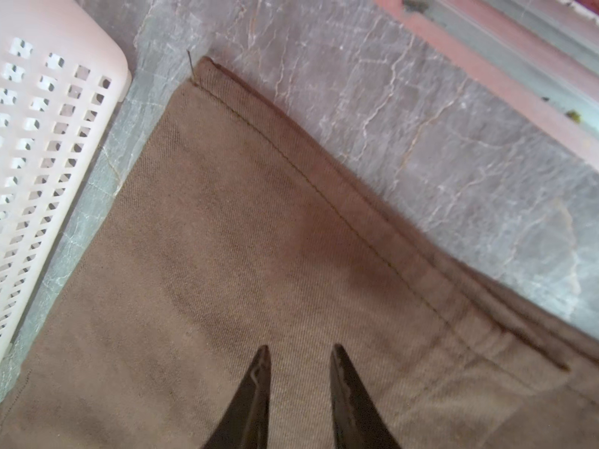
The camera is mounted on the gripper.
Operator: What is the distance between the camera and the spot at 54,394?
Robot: 20.1 centimetres.
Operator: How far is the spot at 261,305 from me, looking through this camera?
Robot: 14.3 centimetres.
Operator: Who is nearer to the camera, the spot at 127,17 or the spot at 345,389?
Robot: The spot at 345,389.
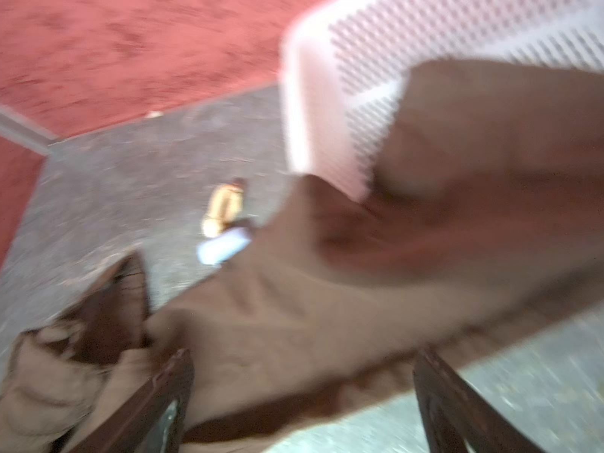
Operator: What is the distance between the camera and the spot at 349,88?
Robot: 32.5 centimetres.
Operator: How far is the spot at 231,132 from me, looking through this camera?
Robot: 40.4 centimetres.
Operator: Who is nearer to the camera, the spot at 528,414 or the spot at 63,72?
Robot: The spot at 528,414.
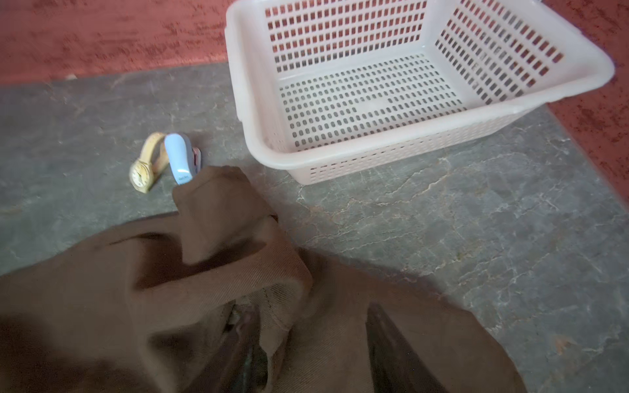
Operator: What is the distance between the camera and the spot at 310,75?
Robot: 36.6 centimetres.
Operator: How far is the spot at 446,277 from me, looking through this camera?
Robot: 22.8 centimetres.
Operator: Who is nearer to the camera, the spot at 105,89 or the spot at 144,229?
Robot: The spot at 144,229.
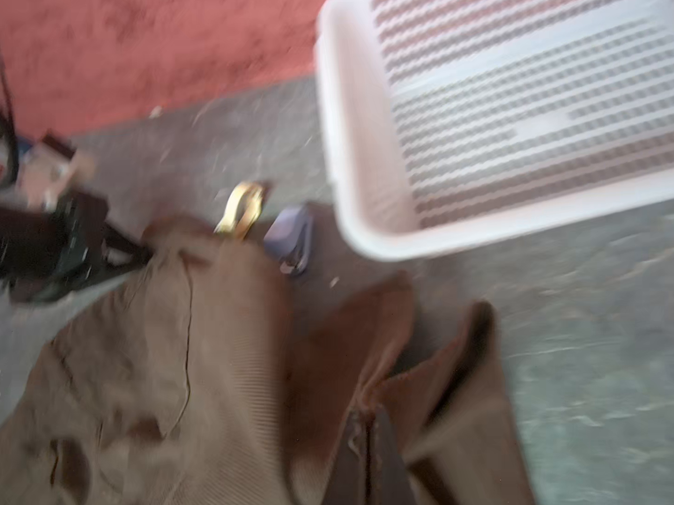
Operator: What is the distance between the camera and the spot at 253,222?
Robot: 35.7 centimetres.
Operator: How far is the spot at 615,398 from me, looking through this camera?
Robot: 19.2 centimetres.
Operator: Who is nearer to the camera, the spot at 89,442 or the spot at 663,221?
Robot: The spot at 663,221.
